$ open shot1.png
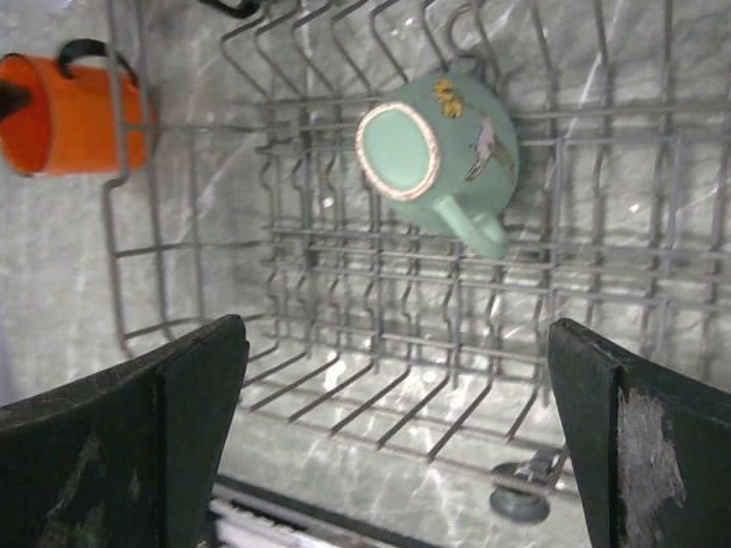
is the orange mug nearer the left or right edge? Left.
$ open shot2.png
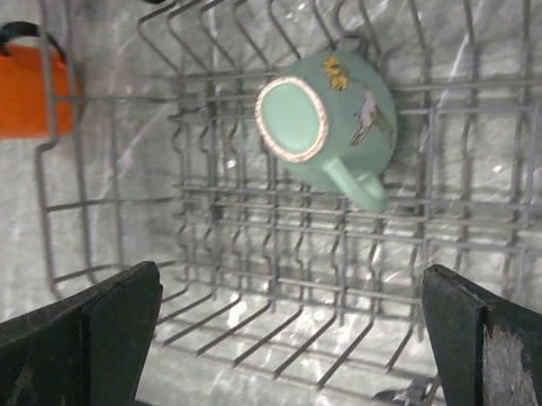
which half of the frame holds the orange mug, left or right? Left.
